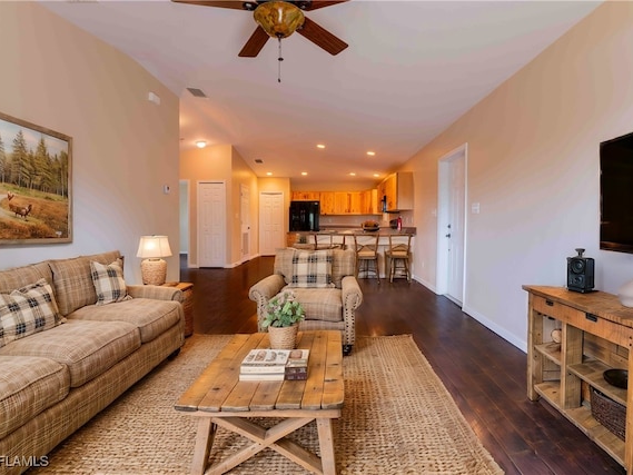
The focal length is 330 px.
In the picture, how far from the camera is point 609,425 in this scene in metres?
1.57

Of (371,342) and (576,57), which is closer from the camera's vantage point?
(576,57)

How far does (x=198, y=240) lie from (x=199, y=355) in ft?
17.2

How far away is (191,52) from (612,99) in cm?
328

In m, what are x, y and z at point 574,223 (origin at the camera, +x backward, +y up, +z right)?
(-2.20, 0.10, 1.79)

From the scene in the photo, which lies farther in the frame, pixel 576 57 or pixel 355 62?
pixel 355 62

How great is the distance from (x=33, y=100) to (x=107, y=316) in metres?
1.64

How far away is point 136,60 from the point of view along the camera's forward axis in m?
3.39

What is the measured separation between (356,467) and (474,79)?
3334 millimetres

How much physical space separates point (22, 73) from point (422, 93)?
3.45 meters

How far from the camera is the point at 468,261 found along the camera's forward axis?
3.86m

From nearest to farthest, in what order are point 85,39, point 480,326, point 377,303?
point 85,39, point 480,326, point 377,303

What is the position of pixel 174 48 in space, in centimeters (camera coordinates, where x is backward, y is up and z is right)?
(-302, 172, -129)

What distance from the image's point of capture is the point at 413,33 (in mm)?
2484

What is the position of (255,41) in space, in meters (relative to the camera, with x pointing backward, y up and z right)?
(-2.40, 1.43, -0.44)

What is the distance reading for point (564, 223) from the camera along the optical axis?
2289mm

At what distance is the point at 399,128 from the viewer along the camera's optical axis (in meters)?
4.84

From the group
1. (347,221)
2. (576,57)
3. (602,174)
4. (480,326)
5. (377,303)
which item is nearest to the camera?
(602,174)

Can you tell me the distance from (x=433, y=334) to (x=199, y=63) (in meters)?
3.56

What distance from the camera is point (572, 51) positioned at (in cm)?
223

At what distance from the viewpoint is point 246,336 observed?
2102mm

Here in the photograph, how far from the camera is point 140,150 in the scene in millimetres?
3612

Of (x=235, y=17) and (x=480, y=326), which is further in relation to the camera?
(x=480, y=326)
